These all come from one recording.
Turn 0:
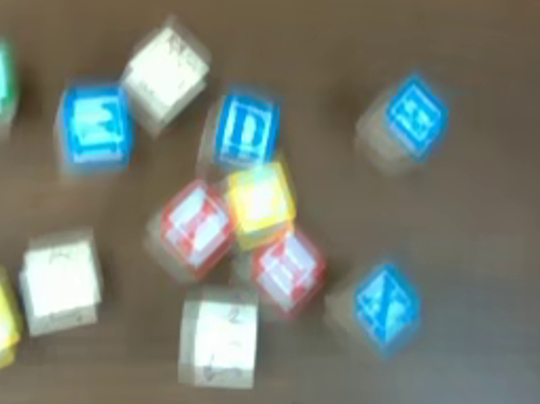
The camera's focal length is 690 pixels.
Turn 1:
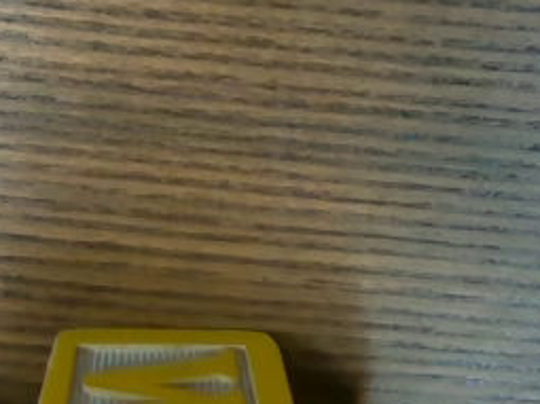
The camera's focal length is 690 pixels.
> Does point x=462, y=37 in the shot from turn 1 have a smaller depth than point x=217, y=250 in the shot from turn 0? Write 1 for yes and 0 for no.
1
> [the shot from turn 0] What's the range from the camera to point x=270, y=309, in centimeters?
36.3 centimetres.
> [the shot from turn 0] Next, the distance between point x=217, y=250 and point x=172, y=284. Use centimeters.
3.5 centimetres.
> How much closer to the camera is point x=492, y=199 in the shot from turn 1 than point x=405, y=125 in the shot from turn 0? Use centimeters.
28.3 centimetres.
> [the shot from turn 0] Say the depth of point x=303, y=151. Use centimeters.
38.5 centimetres.
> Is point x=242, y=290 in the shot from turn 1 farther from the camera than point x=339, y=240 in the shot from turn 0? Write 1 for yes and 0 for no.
0
